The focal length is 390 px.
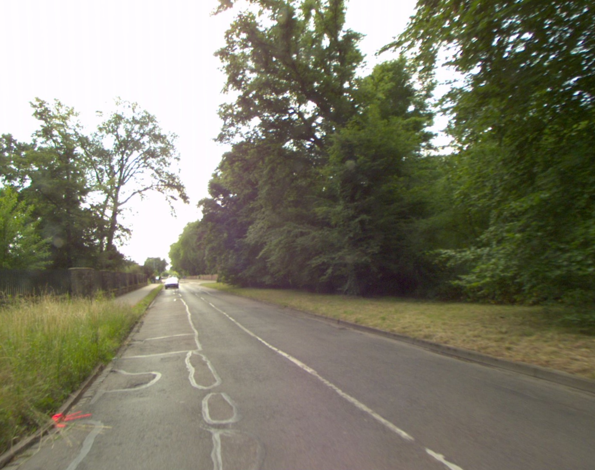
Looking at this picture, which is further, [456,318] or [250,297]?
[250,297]

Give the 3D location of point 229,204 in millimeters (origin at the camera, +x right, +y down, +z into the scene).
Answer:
(-6697, -2822, 36677)

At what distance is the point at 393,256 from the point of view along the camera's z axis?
65.8ft

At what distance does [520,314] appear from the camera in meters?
12.3

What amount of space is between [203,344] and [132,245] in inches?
1736

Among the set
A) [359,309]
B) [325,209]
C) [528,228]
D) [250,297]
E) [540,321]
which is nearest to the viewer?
[528,228]

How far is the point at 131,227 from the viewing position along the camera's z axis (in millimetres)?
49834

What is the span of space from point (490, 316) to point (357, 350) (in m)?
5.35

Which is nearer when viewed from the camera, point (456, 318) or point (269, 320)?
point (456, 318)

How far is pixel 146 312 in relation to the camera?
17.7m

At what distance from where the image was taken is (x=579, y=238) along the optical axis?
8.49 metres

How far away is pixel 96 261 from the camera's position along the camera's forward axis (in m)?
29.9

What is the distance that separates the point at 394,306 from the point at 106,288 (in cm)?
1921

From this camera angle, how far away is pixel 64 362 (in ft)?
16.7

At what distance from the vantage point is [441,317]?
12107 mm

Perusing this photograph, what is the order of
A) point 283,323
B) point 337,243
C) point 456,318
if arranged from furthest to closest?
1. point 337,243
2. point 283,323
3. point 456,318

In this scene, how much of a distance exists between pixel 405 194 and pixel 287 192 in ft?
27.8

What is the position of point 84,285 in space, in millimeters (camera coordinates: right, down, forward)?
(-11166, 2559, 18772)

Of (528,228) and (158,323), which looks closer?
(528,228)

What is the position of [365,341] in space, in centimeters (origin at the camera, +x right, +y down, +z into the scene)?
(172, 280, 1020)

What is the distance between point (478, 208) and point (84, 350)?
31.3 ft

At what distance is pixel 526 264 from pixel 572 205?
184cm

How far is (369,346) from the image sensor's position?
9357 mm
